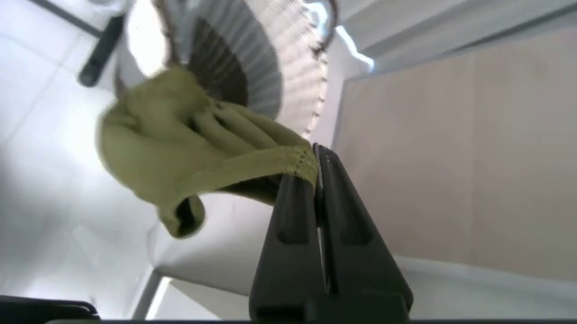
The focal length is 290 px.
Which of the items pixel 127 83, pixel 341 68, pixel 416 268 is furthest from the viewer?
pixel 341 68

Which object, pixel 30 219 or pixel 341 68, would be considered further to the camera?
pixel 341 68

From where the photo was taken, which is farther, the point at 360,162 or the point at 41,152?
the point at 360,162

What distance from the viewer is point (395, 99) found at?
1.176m

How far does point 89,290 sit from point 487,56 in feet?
4.556

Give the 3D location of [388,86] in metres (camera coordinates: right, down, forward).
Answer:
(0.430, -0.321, 1.227)

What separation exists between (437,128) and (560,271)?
0.516 m

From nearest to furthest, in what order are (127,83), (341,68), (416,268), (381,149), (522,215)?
(127,83) < (522,215) < (416,268) < (381,149) < (341,68)

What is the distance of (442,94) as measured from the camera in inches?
41.39

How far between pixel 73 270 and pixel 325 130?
0.997m

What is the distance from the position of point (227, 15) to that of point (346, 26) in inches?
31.36

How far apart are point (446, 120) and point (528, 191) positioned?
33.5 cm

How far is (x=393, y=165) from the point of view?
42.07 inches

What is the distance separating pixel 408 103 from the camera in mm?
1127

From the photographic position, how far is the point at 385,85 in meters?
1.240

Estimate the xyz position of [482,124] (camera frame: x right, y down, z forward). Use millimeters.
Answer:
(624, -122, 917)

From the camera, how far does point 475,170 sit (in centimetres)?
88.0

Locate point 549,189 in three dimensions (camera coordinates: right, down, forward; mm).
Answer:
(687, 69, 749)

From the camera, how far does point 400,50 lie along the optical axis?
4.569 feet

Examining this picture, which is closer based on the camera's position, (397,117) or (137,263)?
(137,263)

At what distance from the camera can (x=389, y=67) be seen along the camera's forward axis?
1277mm

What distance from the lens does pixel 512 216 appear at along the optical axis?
0.779 m

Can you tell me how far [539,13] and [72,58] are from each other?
1.563 metres
